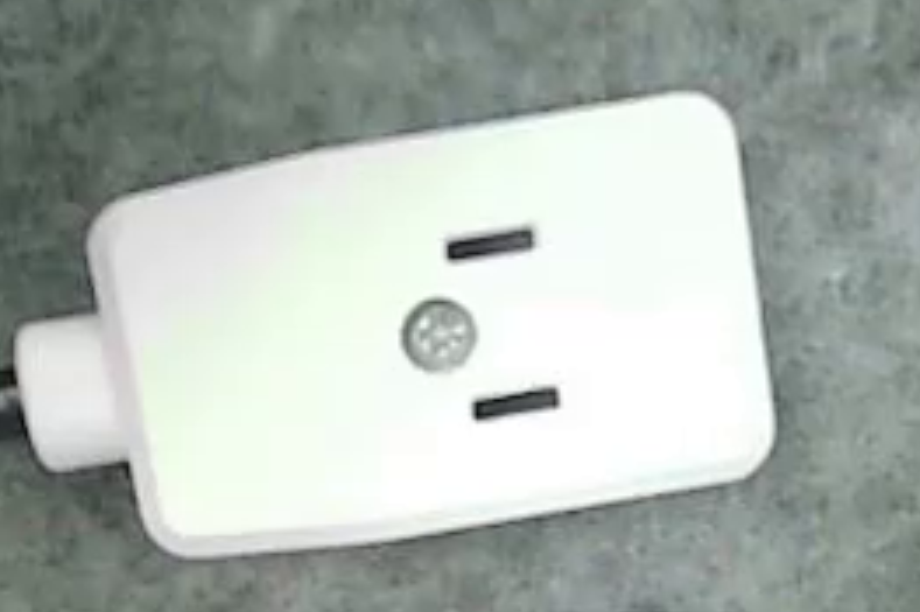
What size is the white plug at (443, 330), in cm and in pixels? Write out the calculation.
Real size ≈ 6.4 cm
Edges: (21, 399), (753, 280)
Size in the image = √((753 - 21)² + (399 - 280)²) = 742 px
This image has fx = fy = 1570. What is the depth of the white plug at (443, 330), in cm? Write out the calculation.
Depth = focal length · real size / size in the image = 1570 · 6.4 / 742 = 13.5 cm
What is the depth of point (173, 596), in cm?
15.0
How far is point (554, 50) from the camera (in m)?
0.15
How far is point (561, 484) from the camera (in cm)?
13.6
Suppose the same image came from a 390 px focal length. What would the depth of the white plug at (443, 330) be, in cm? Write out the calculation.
Depth = focal length · real size / size in the image = 390 · 6.4 / 742 = 3.4 cm
